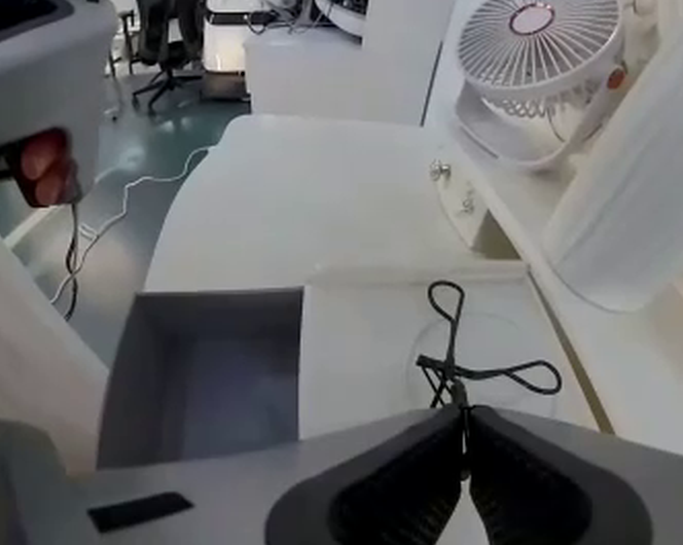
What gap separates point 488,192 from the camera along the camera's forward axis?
0.221 m

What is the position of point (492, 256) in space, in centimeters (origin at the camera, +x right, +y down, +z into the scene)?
(14.9, -1.6, 28.5)

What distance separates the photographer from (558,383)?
0.130 m

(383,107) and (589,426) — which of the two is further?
(383,107)

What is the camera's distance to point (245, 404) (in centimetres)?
19.9

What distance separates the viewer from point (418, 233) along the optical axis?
0.315 metres

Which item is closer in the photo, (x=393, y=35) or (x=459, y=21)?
(x=459, y=21)

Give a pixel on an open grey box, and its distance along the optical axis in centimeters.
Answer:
(196, 375), 21.3 centimeters

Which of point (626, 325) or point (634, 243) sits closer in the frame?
point (634, 243)

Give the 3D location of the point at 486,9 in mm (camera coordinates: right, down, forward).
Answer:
(113, -251, 214)

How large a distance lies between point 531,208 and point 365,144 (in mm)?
289

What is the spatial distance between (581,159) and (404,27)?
34.86 inches

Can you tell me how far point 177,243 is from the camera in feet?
1.026

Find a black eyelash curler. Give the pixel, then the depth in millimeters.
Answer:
(449, 369), 143 millimeters

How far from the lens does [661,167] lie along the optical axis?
85 millimetres

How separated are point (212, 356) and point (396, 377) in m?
0.136

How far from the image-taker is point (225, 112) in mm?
2290

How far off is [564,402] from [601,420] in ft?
0.074

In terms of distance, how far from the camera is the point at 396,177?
1.246 ft
